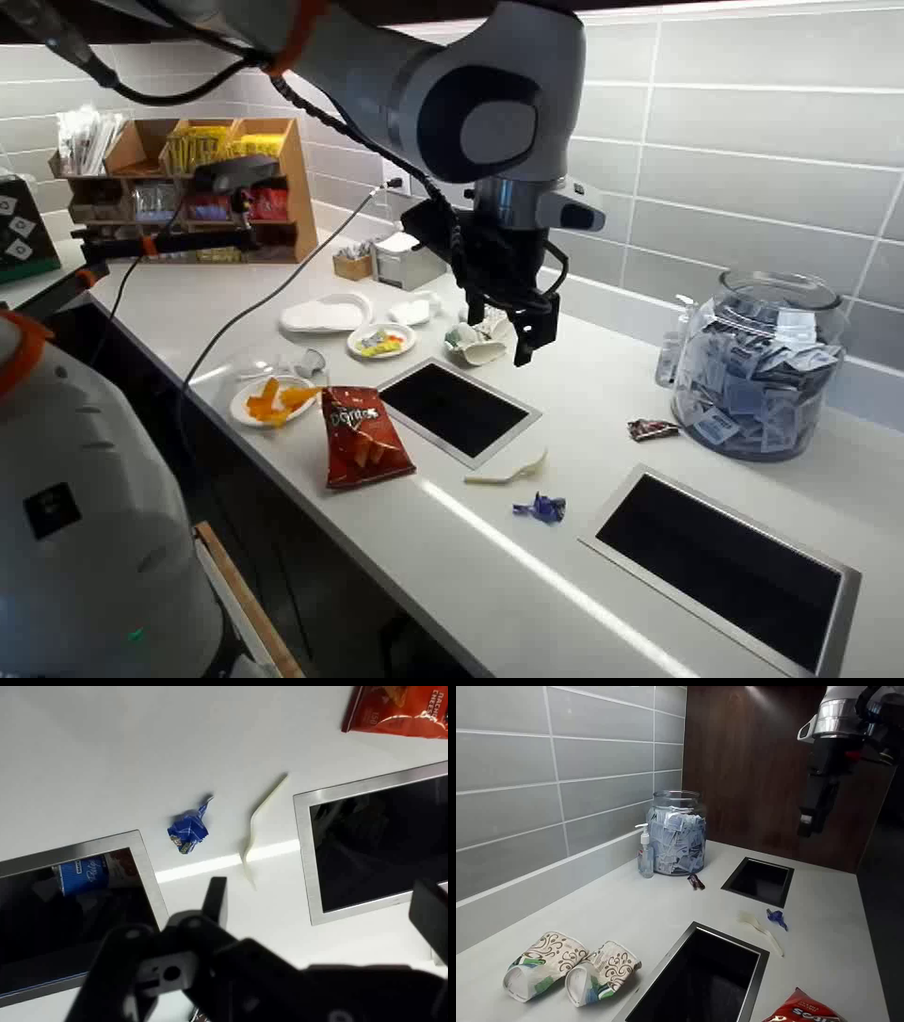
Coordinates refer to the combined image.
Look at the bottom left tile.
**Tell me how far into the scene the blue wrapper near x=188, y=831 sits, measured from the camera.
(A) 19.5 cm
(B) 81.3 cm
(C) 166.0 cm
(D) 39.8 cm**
(D) 39.8 cm

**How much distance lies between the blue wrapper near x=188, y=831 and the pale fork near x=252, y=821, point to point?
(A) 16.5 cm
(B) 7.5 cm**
(B) 7.5 cm

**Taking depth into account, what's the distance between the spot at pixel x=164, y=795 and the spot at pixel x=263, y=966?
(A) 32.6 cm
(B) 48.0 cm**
(A) 32.6 cm

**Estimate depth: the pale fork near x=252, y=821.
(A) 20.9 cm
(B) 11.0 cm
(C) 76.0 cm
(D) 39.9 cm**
(D) 39.9 cm

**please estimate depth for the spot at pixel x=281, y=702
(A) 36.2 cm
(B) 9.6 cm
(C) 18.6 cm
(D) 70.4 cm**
(A) 36.2 cm

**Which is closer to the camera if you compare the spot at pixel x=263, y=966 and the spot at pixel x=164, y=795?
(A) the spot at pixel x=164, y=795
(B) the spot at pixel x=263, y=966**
(B) the spot at pixel x=263, y=966

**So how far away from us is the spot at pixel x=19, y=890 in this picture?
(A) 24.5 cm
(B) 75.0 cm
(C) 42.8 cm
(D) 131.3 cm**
(C) 42.8 cm

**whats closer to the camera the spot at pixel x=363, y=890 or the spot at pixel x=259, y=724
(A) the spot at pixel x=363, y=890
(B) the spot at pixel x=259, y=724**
(B) the spot at pixel x=259, y=724

